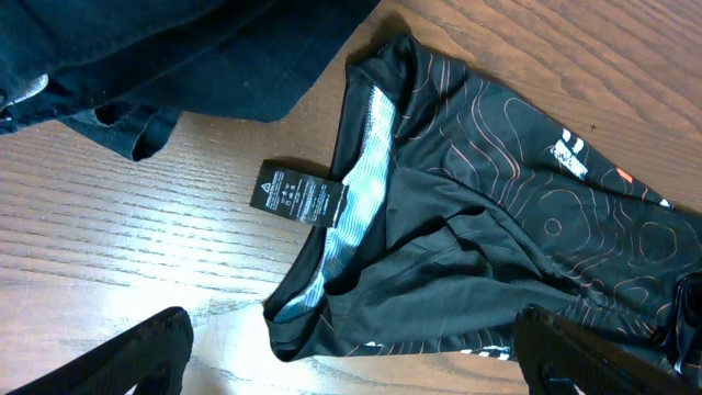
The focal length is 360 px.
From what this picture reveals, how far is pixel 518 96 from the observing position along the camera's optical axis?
0.799 feet

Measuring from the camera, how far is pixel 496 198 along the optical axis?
0.263m

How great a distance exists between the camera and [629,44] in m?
0.288

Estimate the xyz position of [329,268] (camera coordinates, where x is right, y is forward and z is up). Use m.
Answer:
(-0.016, 0.239, -0.047)

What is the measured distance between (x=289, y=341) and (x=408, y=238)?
0.351 feet

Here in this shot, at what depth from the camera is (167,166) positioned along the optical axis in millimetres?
199

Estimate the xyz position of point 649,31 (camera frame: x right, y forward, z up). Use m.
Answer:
(0.245, 0.291, 0.138)

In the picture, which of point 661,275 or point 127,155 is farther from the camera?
point 661,275

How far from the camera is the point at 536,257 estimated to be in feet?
0.953

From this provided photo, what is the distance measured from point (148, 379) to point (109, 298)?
0.157m

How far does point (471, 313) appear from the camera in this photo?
26.7 cm

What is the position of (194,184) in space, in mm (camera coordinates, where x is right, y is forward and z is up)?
(-92, 206, 8)

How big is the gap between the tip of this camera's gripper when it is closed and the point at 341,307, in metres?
0.138

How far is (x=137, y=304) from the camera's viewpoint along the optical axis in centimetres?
21.0

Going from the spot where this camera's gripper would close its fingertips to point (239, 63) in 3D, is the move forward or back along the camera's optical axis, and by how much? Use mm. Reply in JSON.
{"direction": "forward", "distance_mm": 48}

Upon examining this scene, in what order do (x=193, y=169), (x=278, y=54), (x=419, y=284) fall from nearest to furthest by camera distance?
(x=278, y=54) < (x=193, y=169) < (x=419, y=284)

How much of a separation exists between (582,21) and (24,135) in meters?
0.366

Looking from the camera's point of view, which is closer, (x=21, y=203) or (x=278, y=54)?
(x=278, y=54)

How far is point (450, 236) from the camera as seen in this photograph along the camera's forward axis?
0.251 meters

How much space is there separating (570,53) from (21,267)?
1.257 feet

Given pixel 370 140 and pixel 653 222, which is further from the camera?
pixel 653 222

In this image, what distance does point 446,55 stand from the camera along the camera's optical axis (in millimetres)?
239

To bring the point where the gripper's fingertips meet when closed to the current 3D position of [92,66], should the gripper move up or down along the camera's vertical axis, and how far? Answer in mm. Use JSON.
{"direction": "up", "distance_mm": 76}

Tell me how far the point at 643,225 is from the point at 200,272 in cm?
37.4

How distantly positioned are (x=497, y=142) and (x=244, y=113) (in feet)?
0.555

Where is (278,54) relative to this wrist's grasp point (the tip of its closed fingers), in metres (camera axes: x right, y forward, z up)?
(-0.030, 0.051, 0.093)

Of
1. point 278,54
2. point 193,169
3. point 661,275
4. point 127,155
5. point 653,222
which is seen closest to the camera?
point 278,54
